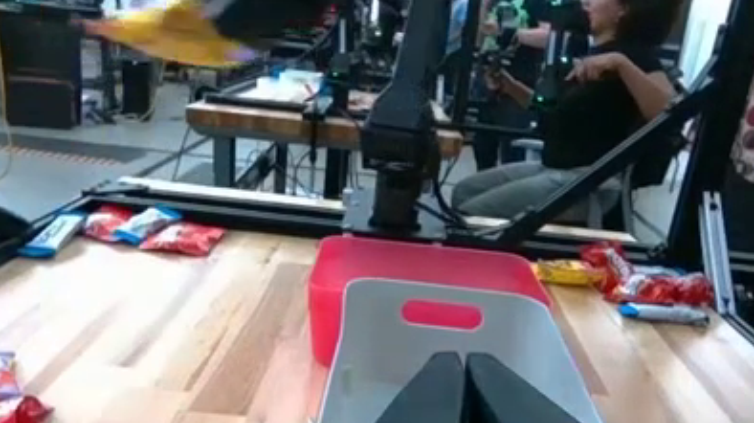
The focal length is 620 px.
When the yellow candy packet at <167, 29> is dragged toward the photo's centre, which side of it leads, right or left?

right

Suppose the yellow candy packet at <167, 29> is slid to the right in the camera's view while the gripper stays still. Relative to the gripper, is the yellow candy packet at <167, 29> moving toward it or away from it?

toward it

